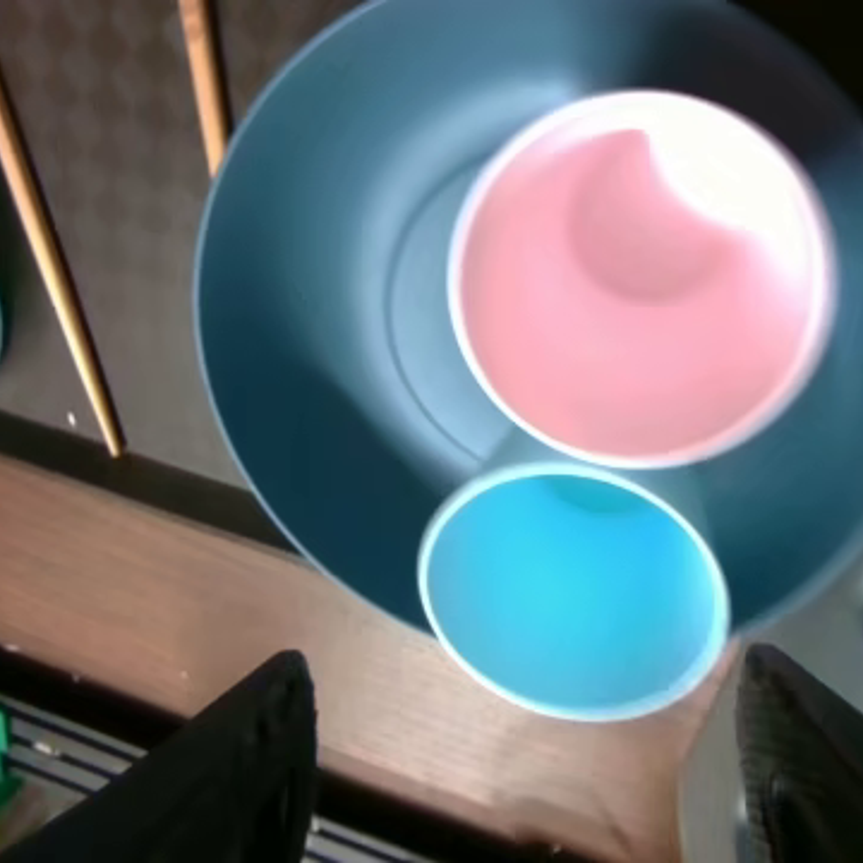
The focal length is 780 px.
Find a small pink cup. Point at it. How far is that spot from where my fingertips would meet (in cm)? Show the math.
Where the fingertips would meet: pixel (506, 713), depth ≈ 9.5 cm
Small pink cup: pixel (646, 255), depth ≈ 22.8 cm
Forward = object depth - fingertip depth = 22.8 - 9.5 = 13.3 cm
Right of the fingertips ≈ 4.1 cm
Down from the fingertips ≈ -8.5 cm
Total distance = √(forward² + right² + down²) = √(13.3² + 4.1² + (-8.5)²) = 16.3 cm
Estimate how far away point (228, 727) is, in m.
0.072
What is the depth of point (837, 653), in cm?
21.4
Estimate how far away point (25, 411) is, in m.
0.318
